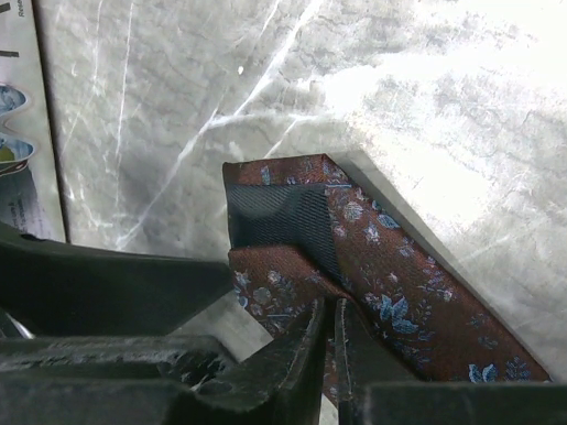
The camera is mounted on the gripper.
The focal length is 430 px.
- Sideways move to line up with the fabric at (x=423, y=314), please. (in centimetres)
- Right 2.9 centimetres
